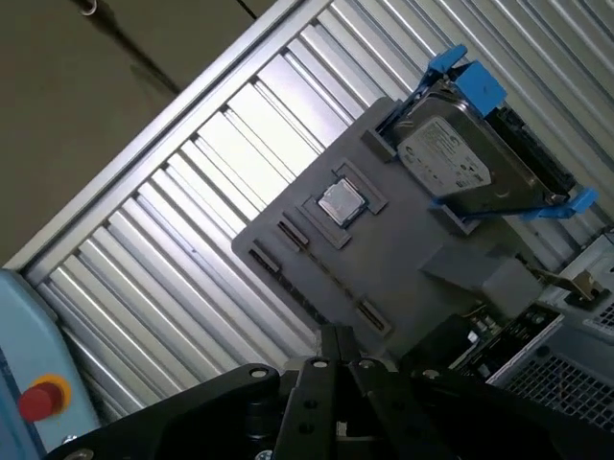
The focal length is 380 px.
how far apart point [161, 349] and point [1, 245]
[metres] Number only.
1.044
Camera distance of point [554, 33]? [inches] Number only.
14.2
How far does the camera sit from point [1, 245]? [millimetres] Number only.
1090
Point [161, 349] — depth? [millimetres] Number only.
367
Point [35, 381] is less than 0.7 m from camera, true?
yep
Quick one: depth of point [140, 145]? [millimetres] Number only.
355
